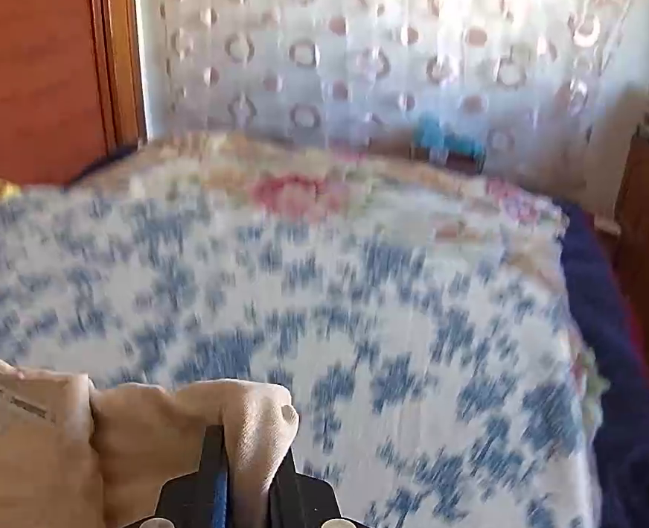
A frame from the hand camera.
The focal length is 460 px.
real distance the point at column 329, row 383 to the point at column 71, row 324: 18.2 centimetres
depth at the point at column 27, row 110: 101.7 centimetres
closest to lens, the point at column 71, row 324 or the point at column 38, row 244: the point at column 71, row 324
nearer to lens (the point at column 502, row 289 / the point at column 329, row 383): the point at column 329, row 383
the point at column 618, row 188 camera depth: 200.2 centimetres
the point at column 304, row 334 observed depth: 31.0 centimetres
